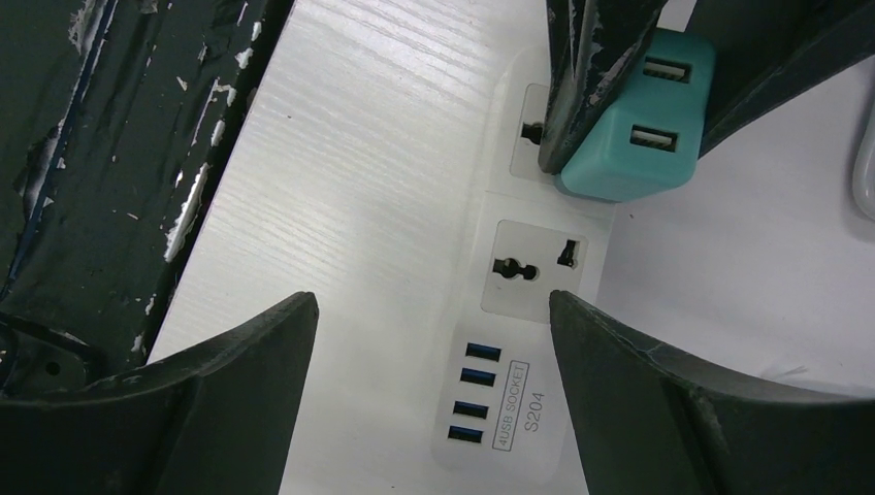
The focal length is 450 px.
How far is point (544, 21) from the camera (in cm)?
19.0
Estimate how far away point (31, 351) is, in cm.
19.6
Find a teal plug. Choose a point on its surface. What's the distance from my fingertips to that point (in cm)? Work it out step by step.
Where the fingertips would meet: at (430, 299), depth ≈ 15.0 cm
Teal plug: at (633, 160), depth ≈ 11.2 cm
Ahead = object depth - fingertip depth = 11.2 - 15.0 = -3.8 cm
Right of the fingertips ≈ 5.2 cm
Down from the fingertips ≈ -3.9 cm
Total distance = √(ahead² + right² + down²) = √((-3.8)² + 5.2² + (-3.9)²) = 7.5 cm
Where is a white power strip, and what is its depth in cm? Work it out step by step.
Pixel: (542, 231)
Edge pixels: (469, 262), (597, 285)
Size in pixels = √((597 - 469)² + (285 - 262)²) = 130 px
Actual size ≈ 4.9 cm
Distance = focal length × actual size / size in pixels = 450 × 4.9 / 130 = 17.0 cm
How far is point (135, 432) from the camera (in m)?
0.06
